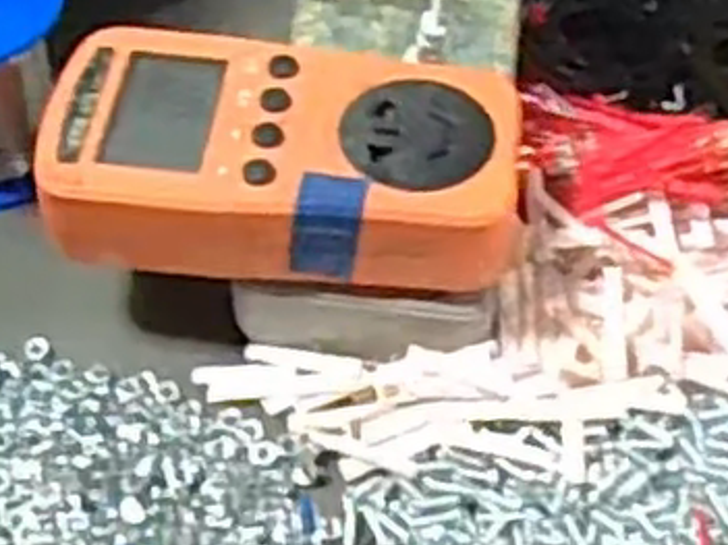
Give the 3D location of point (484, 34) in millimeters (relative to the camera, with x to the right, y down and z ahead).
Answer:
(41, -82, 455)

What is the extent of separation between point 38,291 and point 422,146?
0.134 metres

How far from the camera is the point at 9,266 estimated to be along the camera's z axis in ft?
1.396

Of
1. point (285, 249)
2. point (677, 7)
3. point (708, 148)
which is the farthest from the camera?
point (677, 7)

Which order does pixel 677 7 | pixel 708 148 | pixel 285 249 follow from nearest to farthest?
pixel 285 249 → pixel 708 148 → pixel 677 7

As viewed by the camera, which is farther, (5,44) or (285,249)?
(5,44)

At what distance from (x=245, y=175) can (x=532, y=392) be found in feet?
0.334

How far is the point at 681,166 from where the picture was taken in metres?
0.399

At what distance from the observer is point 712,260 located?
40.3 centimetres

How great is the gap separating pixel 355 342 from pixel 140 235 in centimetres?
7.1

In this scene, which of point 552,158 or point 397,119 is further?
point 552,158

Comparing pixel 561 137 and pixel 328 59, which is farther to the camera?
pixel 561 137

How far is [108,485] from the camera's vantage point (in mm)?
366

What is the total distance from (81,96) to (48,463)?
4.01 inches

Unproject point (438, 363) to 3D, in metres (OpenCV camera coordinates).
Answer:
(0.021, 0.026, 0.380)

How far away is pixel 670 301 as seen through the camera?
1.271 feet

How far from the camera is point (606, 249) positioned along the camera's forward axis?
1.301 feet

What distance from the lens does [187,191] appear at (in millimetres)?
357

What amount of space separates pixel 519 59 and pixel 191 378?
15.9 cm

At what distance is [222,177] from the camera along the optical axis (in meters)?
0.358

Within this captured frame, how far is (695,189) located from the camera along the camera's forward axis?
1.311ft

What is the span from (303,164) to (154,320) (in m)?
0.080

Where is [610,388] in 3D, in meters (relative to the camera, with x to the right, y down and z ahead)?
(0.070, 0.033, 0.384)
